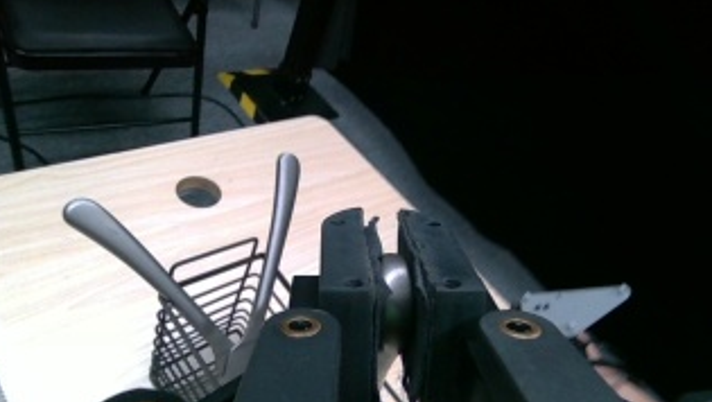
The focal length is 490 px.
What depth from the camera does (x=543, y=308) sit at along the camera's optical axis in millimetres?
407

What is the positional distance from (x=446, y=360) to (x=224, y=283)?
414 millimetres

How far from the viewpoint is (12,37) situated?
97.8cm

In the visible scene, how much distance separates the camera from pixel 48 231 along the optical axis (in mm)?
441

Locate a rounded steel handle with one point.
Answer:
(394,290)

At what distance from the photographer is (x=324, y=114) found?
1813 millimetres

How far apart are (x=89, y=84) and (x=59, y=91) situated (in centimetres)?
9.5

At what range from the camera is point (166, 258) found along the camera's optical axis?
1.521 ft

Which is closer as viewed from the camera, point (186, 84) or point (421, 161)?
point (421, 161)

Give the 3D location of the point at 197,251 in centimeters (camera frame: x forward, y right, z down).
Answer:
(48.2, -15.8, 5.1)

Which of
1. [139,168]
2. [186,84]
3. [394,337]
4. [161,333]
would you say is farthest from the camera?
[186,84]

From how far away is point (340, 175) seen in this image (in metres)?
0.650

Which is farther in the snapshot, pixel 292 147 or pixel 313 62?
pixel 313 62

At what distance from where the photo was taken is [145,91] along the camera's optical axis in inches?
62.57

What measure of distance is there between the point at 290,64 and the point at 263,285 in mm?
1572

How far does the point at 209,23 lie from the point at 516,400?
2.309 meters

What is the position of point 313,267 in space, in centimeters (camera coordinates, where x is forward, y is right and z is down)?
(52.0, -4.6, 7.2)

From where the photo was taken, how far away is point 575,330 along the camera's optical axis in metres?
0.382
